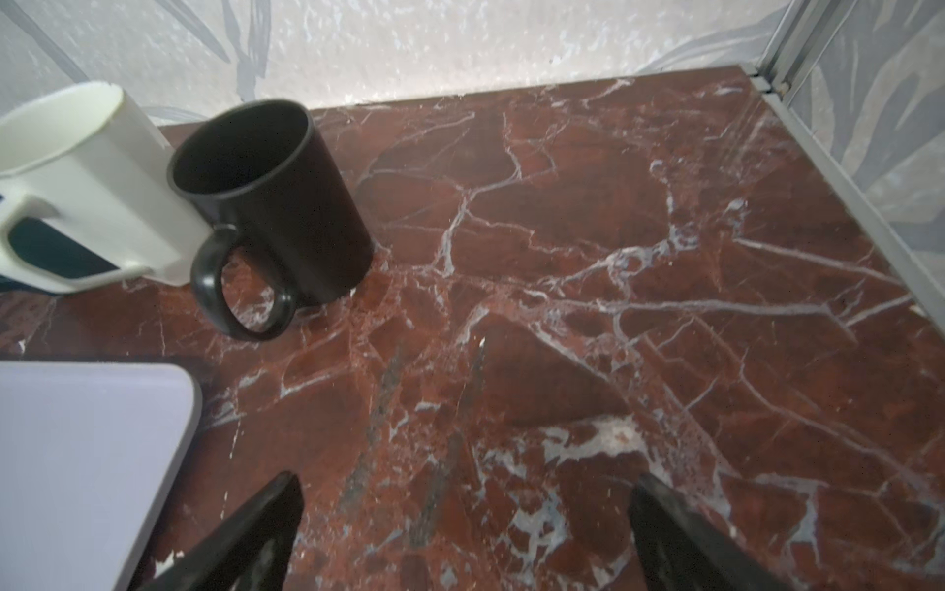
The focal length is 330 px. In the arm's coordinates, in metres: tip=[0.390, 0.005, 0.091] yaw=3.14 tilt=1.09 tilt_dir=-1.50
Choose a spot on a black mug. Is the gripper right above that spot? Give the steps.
Black mug: at (276, 205)
Spot straight below the gripper: (480, 513)
Error right in the picture ≈ -0.092 m
Error up in the picture ≈ 0.123 m
Picture right, in the arm's axes = (cos(yaw), sin(yaw)) = (cos(3.14), sin(3.14)) = (-1.000, 0.002)
Picture up, in the arm's axes = (-sin(yaw), cos(yaw)) = (-0.002, -1.000)
Move = error right × picture right + error up × picture up = -0.092 × (-1.000, 0.002) + 0.123 × (-0.002, -1.000) = (0.092, -0.123) m
Target = tip + move = (0.390, 0.005) + (0.092, -0.123) = (0.482, -0.118) m
Distance to move = √(0.092² + (-0.123)²) = 0.154 m
Lined up (within 0.02 m)? 0.154 ≥ 0.02, so no
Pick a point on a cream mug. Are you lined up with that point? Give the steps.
Cream mug: at (86, 179)
Spot straight below the gripper: (480, 513)
Error right in the picture ≈ -0.200 m
Error up in the picture ≈ 0.144 m
Picture right, in the arm's axes = (cos(yaw), sin(yaw)) = (cos(3.14), sin(3.14)) = (-1.000, 0.002)
Picture up, in the arm's axes = (-sin(yaw), cos(yaw)) = (-0.002, -1.000)
Move = error right × picture right + error up × picture up = -0.200 × (-1.000, 0.002) + 0.144 × (-0.002, -1.000) = (0.200, -0.144) m
Target = tip + move = (0.390, 0.005) + (0.200, -0.144) = (0.590, -0.139) m
Distance to move = √(0.200² + (-0.144)²) = 0.246 m
Lined up (within 0.02 m)? 0.246 ≥ 0.02, so no
